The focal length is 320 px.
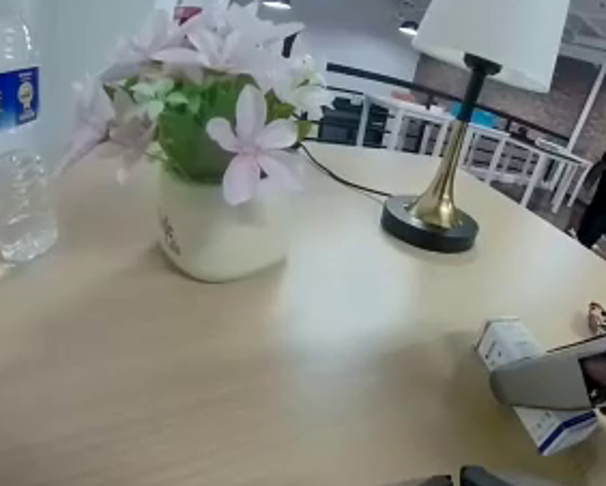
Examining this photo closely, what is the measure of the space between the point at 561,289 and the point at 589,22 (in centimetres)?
569.2

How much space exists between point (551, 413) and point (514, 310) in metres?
0.158

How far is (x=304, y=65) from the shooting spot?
25.1 cm

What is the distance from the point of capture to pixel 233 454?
0.156 m

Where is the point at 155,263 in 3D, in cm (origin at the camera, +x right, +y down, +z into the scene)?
(-13.2, 1.5, 31.1)

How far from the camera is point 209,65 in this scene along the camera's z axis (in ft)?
0.690

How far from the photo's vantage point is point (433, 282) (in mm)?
303

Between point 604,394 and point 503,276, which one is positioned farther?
point 503,276

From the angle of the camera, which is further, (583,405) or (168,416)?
(168,416)

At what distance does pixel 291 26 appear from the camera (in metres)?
0.235

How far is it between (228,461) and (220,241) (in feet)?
0.537

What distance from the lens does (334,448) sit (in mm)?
156

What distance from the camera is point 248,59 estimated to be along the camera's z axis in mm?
221

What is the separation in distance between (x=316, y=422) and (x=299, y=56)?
0.252 metres

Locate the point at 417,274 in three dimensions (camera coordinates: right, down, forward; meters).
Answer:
(0.114, 0.030, 0.317)

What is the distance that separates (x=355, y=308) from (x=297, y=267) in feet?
0.247

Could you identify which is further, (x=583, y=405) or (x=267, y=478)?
(x=267, y=478)

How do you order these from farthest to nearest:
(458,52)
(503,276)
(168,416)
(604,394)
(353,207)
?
(353,207) > (503,276) > (458,52) > (168,416) > (604,394)

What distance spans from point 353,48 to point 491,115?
347.1cm

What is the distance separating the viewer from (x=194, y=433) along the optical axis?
0.550 ft

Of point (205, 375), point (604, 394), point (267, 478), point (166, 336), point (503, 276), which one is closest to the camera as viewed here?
point (604, 394)

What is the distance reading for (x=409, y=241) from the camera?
14.73 inches

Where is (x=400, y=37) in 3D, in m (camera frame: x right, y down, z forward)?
(1.463, -3.877, 5.618)
